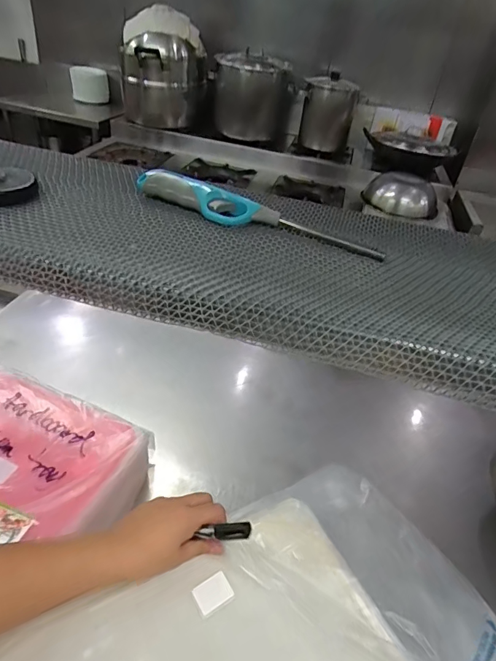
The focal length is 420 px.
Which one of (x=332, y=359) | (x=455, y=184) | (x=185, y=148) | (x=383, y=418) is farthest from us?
(x=455, y=184)

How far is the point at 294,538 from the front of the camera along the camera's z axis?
524mm

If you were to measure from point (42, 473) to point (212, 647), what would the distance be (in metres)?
0.304

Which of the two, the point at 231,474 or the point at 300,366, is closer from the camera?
the point at 231,474

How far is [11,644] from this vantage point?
1.354 feet

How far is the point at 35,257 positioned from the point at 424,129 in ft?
7.483

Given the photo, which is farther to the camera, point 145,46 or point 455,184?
point 455,184

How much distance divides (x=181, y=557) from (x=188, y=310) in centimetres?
29.6

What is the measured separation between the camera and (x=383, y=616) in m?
0.463

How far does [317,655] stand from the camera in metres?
0.427

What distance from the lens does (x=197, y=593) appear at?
1.546 ft

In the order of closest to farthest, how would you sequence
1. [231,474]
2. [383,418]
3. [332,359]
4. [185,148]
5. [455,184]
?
[332,359] < [231,474] < [383,418] < [185,148] < [455,184]

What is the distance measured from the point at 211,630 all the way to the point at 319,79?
217.3 cm

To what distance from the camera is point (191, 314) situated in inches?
13.18

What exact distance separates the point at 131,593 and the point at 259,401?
441 mm

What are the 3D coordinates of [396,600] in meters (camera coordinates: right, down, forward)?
(0.184, 0.336, 0.527)

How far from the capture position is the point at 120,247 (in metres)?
0.385

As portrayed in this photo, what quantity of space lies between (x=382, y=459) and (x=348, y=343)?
535 mm

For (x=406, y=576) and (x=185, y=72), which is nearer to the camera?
(x=406, y=576)

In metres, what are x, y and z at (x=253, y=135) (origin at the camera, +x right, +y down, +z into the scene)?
(0.029, -1.082, 2.350)

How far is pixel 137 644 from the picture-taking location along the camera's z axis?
0.432m

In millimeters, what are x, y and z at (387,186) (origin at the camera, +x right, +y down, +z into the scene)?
(583, -606, 1780)

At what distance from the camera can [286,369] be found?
895 millimetres
